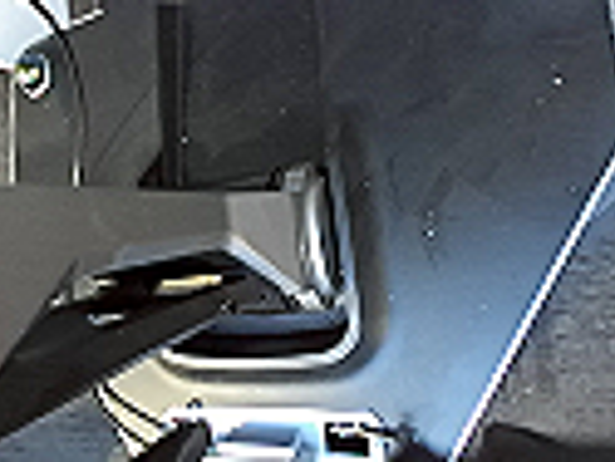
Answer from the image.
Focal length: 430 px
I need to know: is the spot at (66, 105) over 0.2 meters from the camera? yes
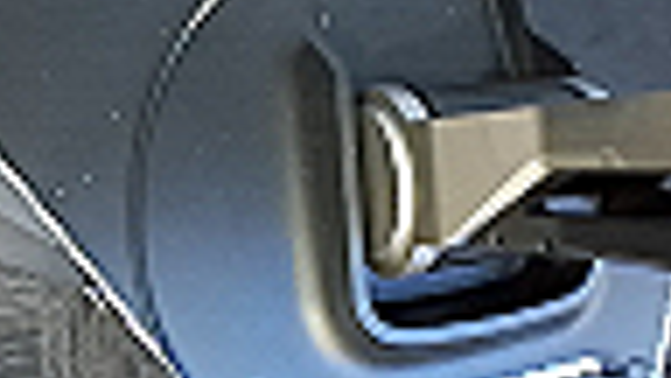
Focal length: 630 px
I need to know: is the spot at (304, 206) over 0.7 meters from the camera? no
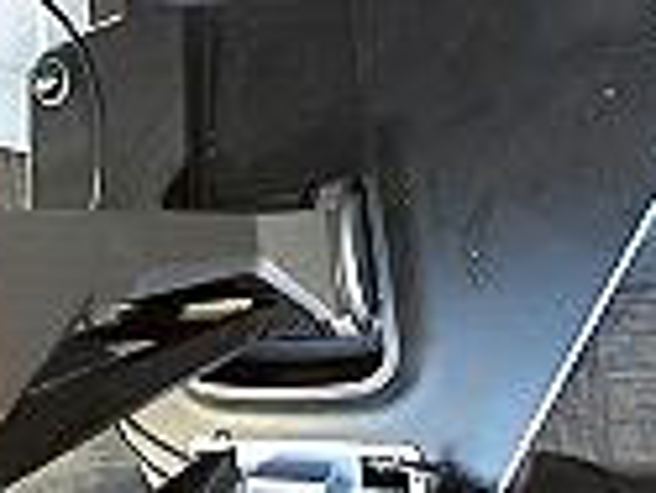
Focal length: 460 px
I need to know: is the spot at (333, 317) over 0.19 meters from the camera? yes
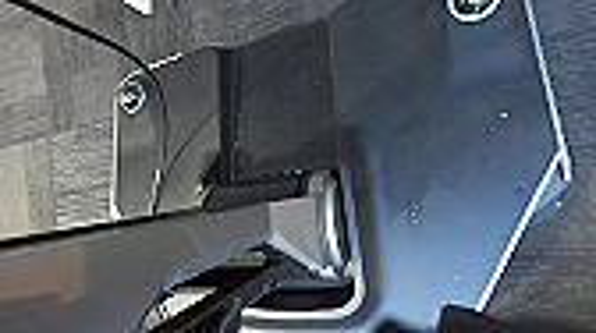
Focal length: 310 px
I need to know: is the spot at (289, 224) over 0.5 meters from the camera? no
